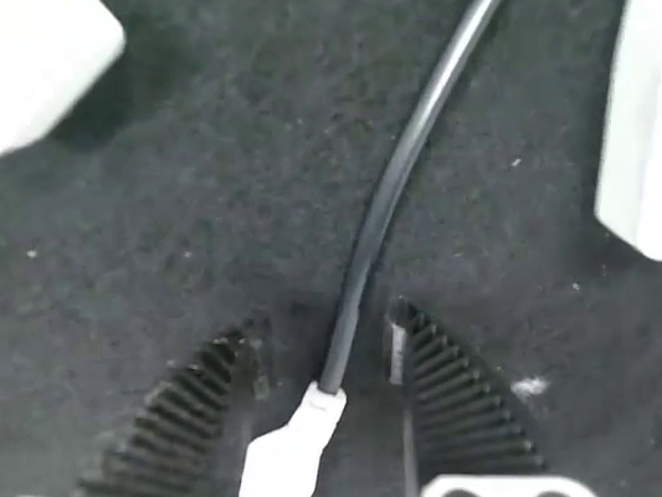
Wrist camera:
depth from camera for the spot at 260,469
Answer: About 14.3 cm from the camera.
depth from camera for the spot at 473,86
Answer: About 10.7 cm from the camera.
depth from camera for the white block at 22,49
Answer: About 8.5 cm from the camera.
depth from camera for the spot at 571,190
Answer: About 11.7 cm from the camera.
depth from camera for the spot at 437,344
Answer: About 11.0 cm from the camera.
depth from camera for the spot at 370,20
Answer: About 10.2 cm from the camera.
